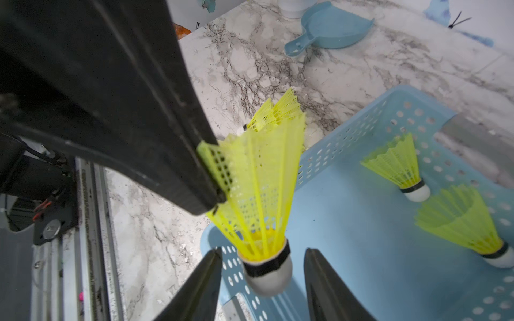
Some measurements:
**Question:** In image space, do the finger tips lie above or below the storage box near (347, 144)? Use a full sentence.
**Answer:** In the picture, the finger tips are below the storage box near (347, 144).

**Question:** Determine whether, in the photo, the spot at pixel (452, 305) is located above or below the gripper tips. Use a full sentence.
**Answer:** The spot at pixel (452, 305) appears below the gripper tips in the photo.

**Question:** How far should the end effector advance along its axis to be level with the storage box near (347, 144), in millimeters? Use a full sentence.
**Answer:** The along-axis distance from the fingertips to the storage box near (347, 144) works out to 175 millimeters.

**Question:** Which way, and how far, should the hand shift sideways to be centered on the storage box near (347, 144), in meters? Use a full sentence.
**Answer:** I need to move sideways to line up with the storage box near (347, 144), and the move is 0.125 meters to the right.

